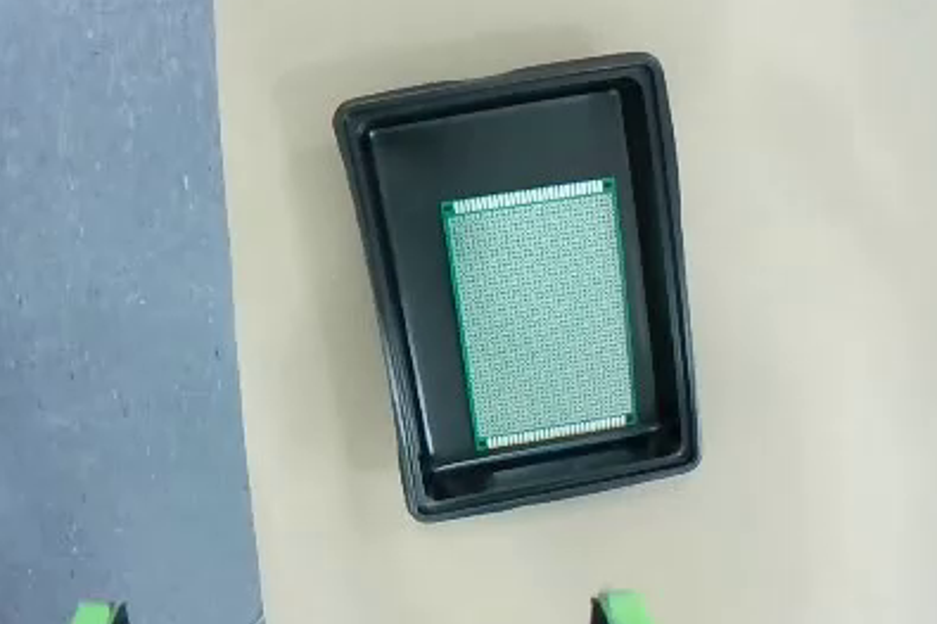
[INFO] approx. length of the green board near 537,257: 11.9 centimeters.
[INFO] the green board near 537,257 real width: 7.9 centimeters.
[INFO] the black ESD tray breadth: 13.3 centimeters.
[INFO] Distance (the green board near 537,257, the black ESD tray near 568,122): 6.3 centimeters.
